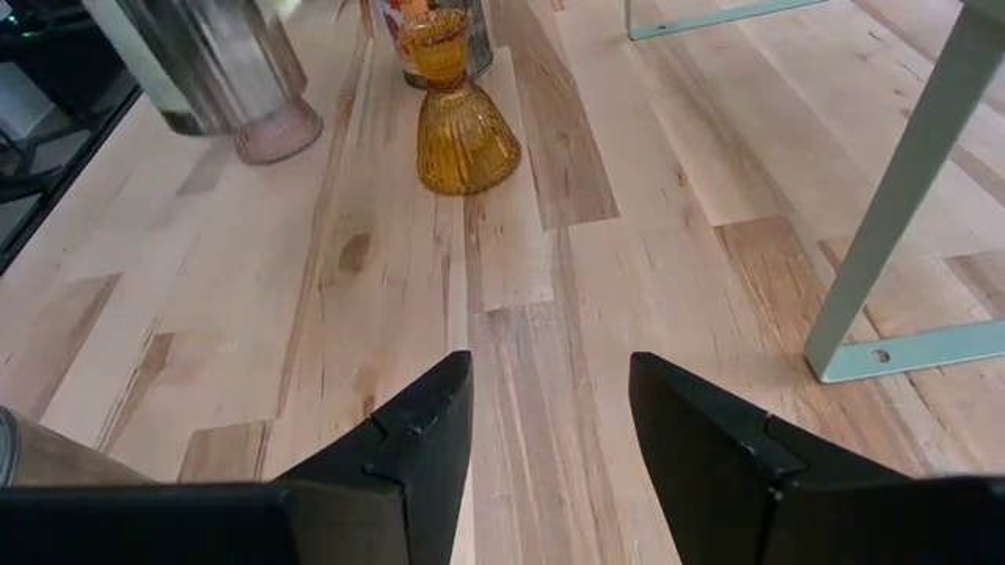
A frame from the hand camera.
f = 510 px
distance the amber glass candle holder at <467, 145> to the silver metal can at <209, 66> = 13.8 cm
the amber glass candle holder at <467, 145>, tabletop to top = 9.0 cm
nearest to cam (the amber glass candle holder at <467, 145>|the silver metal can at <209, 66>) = the silver metal can
